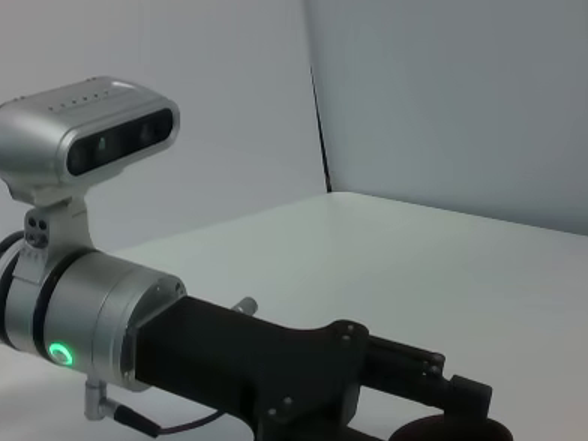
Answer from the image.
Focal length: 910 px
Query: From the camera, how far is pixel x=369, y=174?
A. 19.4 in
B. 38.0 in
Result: B
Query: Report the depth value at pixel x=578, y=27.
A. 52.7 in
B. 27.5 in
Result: B
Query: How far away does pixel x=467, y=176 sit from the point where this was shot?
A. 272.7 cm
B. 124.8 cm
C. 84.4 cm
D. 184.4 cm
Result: C
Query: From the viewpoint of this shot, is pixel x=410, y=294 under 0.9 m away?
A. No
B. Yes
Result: B
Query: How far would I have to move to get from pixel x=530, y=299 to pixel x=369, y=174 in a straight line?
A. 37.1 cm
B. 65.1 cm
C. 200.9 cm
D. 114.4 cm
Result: A
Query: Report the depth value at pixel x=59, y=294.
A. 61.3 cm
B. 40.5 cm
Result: B
